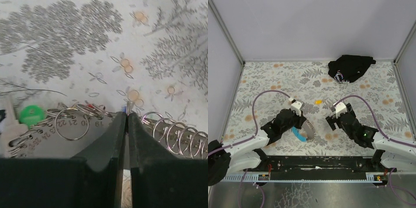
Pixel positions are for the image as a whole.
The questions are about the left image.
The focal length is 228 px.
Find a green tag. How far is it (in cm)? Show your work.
Pixel: (32, 115)
Opposite edges: (19, 122), (41, 109)
Span in the image = √((41 − 19)² + (122 − 109)²) = 26 px
Physical span ≈ 2.3 cm
Depth = focal length × physical span ÷ span in the image = 228 × 2.3 ÷ 26 = 20.2 cm
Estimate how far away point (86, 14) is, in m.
0.249
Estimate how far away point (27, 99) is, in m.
0.219
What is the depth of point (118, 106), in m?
0.234
